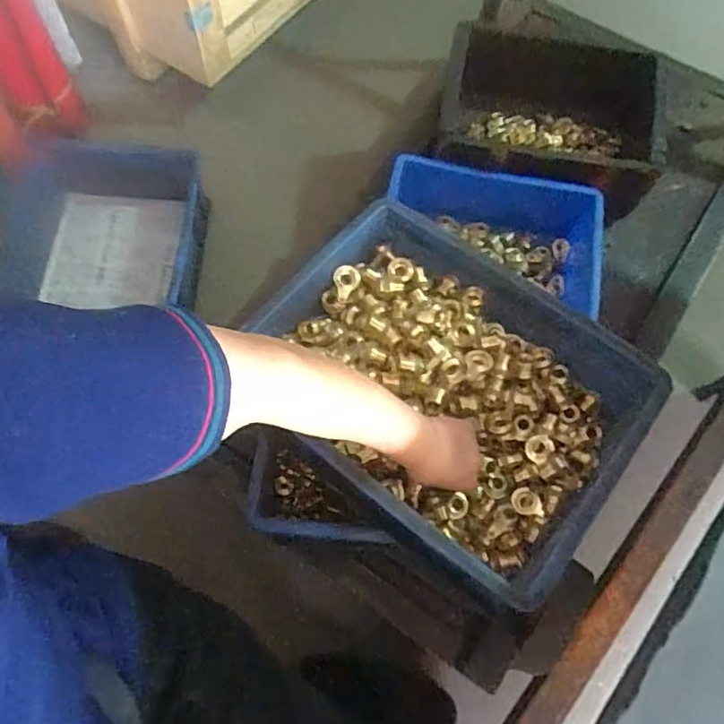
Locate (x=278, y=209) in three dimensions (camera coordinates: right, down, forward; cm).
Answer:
(-21.6, -39.4, 150.6)

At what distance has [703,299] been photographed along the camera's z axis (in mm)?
1327

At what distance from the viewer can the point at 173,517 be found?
32.16 inches

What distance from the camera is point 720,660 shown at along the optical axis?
0.37 metres

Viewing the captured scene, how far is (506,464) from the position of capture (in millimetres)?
692

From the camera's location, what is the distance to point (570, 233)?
1.00 m

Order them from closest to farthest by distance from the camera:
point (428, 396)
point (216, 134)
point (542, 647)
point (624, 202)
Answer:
point (428, 396), point (542, 647), point (624, 202), point (216, 134)

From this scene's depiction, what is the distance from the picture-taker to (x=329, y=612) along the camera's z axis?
84.8 centimetres

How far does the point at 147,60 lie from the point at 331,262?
87.9cm

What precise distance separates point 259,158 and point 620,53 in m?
0.81

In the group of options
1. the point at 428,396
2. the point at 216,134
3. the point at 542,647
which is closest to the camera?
the point at 428,396

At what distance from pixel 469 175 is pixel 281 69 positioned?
2.120ft

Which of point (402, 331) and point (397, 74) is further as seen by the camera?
point (397, 74)

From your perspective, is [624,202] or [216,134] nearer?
[624,202]

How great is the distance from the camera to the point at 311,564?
83.9 centimetres

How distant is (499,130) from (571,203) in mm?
240

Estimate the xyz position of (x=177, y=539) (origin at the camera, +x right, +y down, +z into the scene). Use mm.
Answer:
(-260, 251, 823)

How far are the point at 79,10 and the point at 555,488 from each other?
1.35 metres

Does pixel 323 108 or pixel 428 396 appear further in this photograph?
pixel 323 108

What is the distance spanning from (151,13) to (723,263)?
4.298 feet

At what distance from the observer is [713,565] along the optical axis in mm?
384

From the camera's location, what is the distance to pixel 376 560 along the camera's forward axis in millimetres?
830

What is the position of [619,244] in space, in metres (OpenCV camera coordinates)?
(0.465, -0.213, 1.053)
